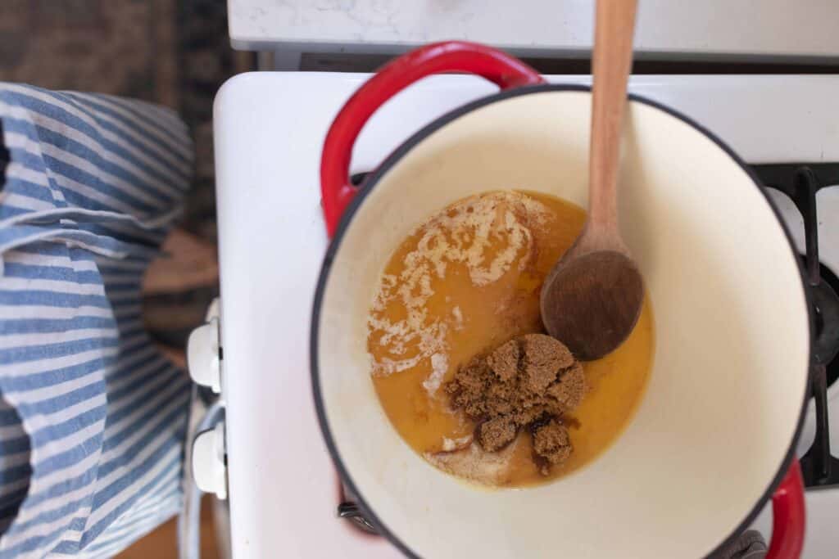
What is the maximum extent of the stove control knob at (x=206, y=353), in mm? 53
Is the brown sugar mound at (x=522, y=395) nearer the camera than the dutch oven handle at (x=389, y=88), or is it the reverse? dutch oven handle
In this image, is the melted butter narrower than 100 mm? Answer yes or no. No
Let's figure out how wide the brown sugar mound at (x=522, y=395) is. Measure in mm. 84
